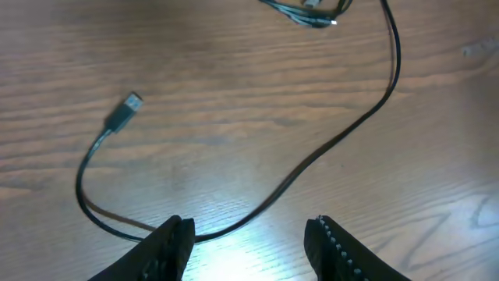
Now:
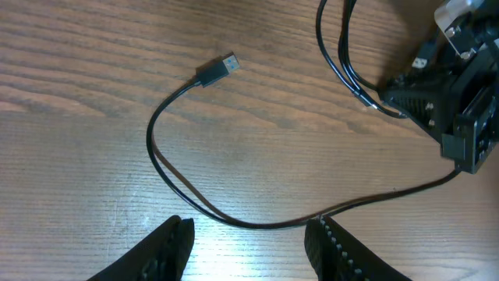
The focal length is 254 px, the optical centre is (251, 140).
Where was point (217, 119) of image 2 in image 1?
[145, 158]
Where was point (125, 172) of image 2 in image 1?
[69, 238]
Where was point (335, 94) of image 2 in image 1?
[253, 98]
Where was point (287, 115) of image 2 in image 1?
[212, 132]
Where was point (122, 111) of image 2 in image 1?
[47, 181]
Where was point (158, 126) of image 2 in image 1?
[88, 183]
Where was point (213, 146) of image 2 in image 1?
[149, 184]
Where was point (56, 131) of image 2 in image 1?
out of view
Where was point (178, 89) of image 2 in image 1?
[92, 143]
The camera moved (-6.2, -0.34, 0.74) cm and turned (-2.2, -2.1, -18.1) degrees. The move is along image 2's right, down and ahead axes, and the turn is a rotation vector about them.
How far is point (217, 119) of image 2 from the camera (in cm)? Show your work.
In image 1: (145, 158)
Lens distortion: small
Corrected for the turn = (145, 158) rotated by (2.2, 2.1, 18.1) degrees = (157, 116)
Disparity in x = 157 − 217 = -60 px
Pixels from centre = 157 − 251 = -94 px
Depth = (focal length × move right − pixels from centre × move ahead) ÷ disparity = (254 × (-6.2) − (-94) × 0.74) ÷ (-60) = (-1574.8 − (-69.56)) ÷ (-60) = -1505.24 ÷ (-60) = 25.1 cm
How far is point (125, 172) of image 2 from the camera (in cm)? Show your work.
In image 1: (69, 238)
Lens distortion: small
Corrected for the turn = (69, 238) rotated by (2.2, 2.1, 18.1) degrees = (65, 167)
Disparity in x = 65 − 125 = -60 px
Pixels from centre = 65 − 251 = -186 px
Depth = (focal length × move right − pixels from centre × move ahead) ÷ disparity = (254 × (-6.2) − (-186) × 0.74) ÷ (-60) = (-1574.8 − (-137.64)) ÷ (-60) = -1437.16 ÷ (-60) = 24.0 cm
